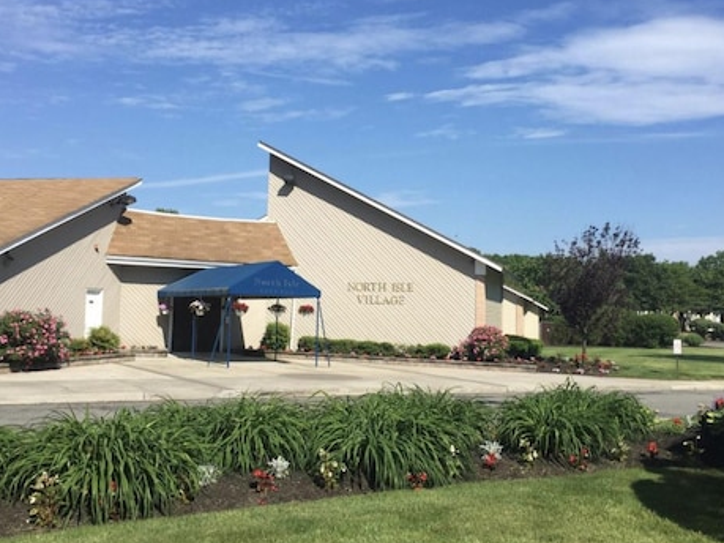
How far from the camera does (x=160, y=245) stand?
28989 mm

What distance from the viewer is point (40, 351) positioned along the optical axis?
21.8m

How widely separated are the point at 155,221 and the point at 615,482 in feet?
81.0

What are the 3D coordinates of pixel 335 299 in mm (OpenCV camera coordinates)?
(-946, 971, 30396)

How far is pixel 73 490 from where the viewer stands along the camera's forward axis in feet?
21.8

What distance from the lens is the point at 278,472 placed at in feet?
25.3

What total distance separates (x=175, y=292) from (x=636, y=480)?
20.8 meters

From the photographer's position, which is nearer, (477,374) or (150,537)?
(150,537)

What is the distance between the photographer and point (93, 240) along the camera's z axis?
1061 inches

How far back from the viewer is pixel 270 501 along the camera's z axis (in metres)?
7.38

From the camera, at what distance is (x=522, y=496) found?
296 inches

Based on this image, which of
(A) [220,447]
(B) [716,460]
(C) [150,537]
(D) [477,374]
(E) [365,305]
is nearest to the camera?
(C) [150,537]

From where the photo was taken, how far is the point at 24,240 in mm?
23413

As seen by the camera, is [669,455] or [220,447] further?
[669,455]

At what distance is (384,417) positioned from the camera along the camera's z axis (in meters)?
8.37

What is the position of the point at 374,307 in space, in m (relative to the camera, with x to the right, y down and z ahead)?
(0.44, 1.23, 29.79)

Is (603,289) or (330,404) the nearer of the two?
(330,404)

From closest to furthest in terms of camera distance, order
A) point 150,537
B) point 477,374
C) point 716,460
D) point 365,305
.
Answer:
1. point 150,537
2. point 716,460
3. point 477,374
4. point 365,305

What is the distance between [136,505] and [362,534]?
1.80 m

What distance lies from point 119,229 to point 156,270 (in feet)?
6.05

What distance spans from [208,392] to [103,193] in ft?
40.7

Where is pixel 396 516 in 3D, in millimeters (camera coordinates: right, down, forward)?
(272, 1911, 6763)

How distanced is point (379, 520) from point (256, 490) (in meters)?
1.36
